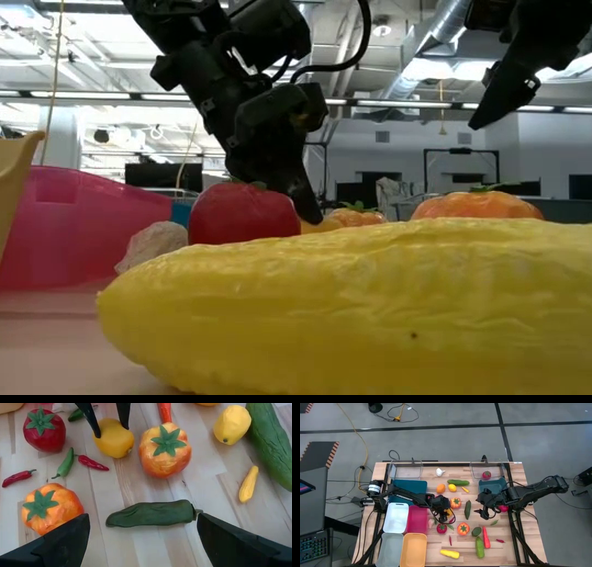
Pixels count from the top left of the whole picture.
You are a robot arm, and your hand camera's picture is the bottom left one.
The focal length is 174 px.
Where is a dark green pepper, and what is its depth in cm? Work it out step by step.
Pixel: (149, 513)
Edges: (107, 517), (201, 510)
Size in the image = sqrt((201 - 107)^2 + (517 - 510)^2) = 94 px
Actual size: about 13.7 cm
Depth = focal length * actual size / size in the image = 174 * 13.7 / 94 = 25.4 cm
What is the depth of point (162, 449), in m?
0.231
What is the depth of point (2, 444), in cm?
33.6
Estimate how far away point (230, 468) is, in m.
0.278
